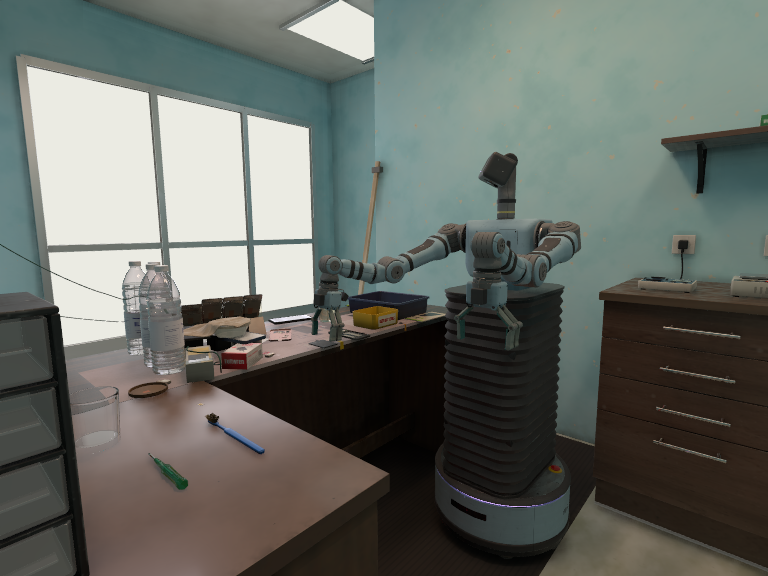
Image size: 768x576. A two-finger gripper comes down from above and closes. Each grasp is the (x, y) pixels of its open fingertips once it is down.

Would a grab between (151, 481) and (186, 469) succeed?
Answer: Yes

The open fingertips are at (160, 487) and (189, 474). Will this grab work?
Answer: Yes

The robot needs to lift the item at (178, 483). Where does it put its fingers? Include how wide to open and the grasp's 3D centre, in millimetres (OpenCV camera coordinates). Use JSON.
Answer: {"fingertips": [[157, 479], [180, 469]], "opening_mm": 35, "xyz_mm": [-330, 286, 642]}

